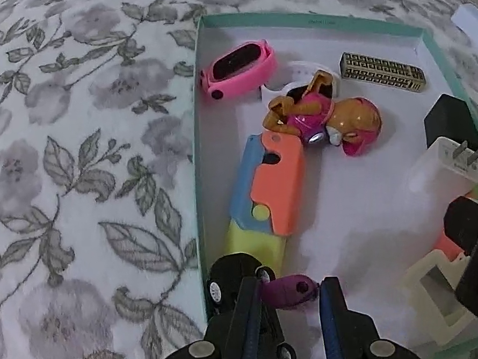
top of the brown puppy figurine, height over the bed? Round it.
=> 0.04 m
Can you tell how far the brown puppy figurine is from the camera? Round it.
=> 0.21 m
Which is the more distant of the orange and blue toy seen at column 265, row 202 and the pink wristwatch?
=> the pink wristwatch
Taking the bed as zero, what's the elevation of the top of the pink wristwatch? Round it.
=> 0.04 m
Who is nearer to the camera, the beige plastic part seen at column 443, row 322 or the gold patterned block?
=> the beige plastic part
